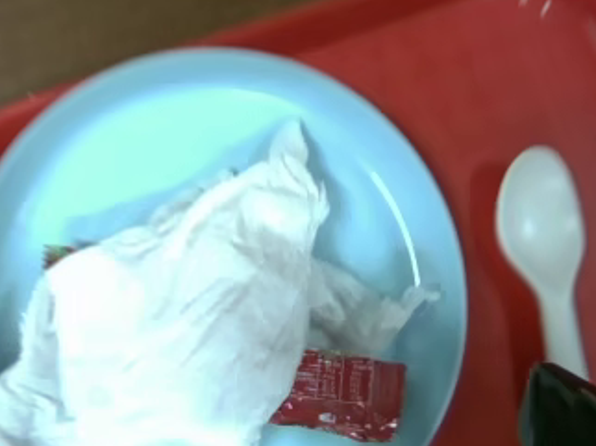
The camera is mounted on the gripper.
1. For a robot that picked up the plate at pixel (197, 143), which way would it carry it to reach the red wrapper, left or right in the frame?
Right
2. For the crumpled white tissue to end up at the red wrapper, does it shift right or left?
Right
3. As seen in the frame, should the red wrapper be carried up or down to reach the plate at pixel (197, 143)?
Up
